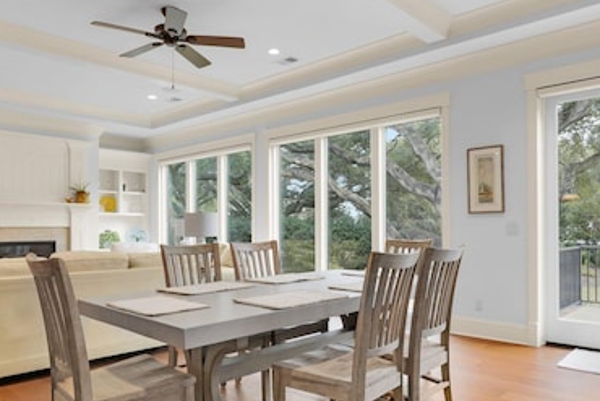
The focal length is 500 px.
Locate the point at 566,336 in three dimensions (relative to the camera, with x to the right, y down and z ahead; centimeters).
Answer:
(235, 120, 428)

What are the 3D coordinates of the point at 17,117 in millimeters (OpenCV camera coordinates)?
(-3978, -1151, 7099)

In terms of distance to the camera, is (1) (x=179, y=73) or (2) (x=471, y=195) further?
(1) (x=179, y=73)

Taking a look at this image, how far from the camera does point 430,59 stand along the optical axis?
479 centimetres

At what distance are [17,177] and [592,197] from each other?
7.10m

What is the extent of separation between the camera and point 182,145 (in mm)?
8275

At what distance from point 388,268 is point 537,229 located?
2.83m

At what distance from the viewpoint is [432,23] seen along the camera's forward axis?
414cm

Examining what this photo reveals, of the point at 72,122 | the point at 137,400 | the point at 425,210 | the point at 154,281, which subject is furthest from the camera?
the point at 72,122

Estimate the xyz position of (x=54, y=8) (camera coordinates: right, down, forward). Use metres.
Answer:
(-1.97, -1.53, 4.09)

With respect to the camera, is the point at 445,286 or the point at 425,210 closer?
the point at 445,286

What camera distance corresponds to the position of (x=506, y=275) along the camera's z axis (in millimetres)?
4529

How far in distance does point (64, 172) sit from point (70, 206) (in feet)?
1.73

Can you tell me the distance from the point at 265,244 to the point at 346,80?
2375mm

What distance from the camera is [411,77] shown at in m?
5.25

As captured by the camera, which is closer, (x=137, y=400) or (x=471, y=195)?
(x=137, y=400)

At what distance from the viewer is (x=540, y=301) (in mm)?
4339

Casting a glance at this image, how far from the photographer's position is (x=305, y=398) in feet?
10.2

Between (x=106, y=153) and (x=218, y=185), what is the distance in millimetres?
2139

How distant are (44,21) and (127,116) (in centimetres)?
345

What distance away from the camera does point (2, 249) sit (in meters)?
6.89

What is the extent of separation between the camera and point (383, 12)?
378 centimetres

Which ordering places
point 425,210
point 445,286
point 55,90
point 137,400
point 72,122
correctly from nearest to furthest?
point 137,400, point 445,286, point 425,210, point 55,90, point 72,122
